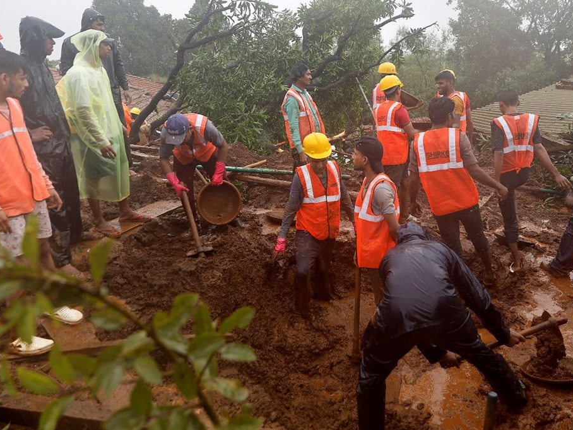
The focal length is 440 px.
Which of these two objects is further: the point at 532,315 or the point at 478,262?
the point at 478,262

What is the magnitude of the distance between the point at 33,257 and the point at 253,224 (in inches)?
200

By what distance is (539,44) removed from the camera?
22.7 metres

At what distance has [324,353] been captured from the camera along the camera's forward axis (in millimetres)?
4219

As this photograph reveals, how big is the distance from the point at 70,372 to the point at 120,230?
4.70 m

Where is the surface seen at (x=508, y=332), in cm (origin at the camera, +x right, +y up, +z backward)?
(153, -81, -296)

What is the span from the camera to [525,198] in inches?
306

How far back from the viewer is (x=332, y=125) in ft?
38.2

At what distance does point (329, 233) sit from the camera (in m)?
4.46

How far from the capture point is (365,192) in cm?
383

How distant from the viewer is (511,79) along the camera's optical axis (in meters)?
19.7

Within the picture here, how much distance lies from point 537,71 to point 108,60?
20.4m

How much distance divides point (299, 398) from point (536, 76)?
2148cm

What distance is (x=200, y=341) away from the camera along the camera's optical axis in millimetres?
841

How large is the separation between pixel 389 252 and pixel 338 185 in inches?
63.5

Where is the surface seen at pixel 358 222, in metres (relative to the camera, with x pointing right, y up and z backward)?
(0.65, -0.07, -3.89)

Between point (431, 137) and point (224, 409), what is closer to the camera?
point (224, 409)

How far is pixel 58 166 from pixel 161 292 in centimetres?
163

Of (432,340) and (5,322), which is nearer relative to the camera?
(5,322)

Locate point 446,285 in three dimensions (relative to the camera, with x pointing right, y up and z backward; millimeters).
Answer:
(964, -425, -2597)

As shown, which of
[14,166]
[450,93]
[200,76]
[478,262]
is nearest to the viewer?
[14,166]

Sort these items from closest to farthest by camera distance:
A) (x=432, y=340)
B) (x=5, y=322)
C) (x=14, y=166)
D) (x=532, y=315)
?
(x=5, y=322), (x=432, y=340), (x=14, y=166), (x=532, y=315)

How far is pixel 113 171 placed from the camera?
16.3 ft
